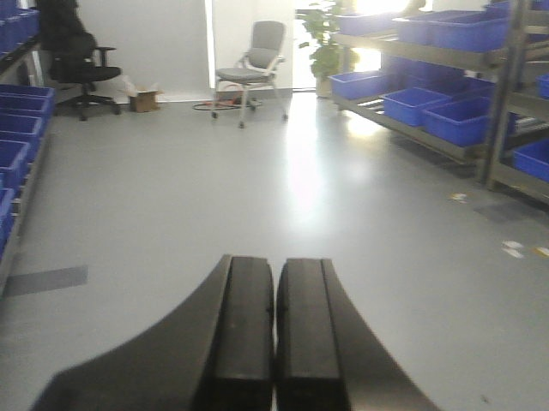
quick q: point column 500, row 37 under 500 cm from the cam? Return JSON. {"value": true}
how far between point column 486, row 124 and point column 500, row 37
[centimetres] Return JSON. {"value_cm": 49.7}
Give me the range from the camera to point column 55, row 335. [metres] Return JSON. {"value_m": 1.393}
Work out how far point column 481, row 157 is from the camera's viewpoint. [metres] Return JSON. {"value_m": 2.568}
